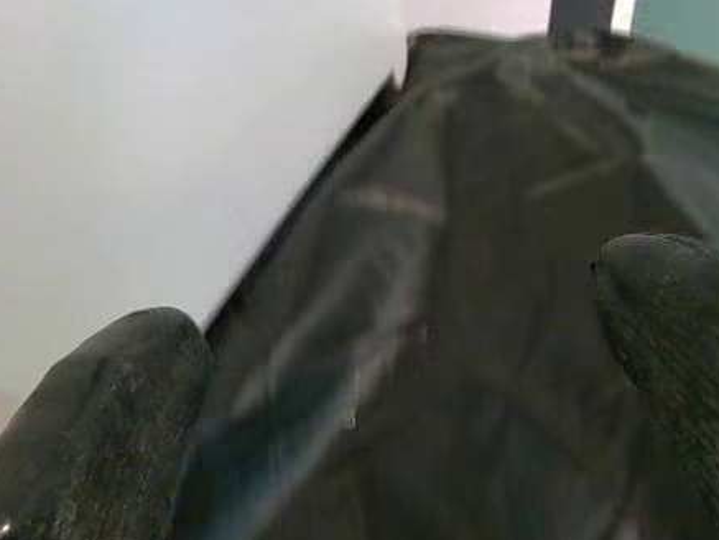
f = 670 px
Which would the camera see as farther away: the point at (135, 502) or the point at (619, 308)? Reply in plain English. Comparing the point at (135, 502) with the point at (619, 308), the object at greater depth is the point at (619, 308).
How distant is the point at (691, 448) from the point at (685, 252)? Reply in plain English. Between the point at (685, 252) and the point at (691, 448), the distance is 0.024 m.
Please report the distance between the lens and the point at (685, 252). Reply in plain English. The depth of the point at (685, 252) is 0.086 m.
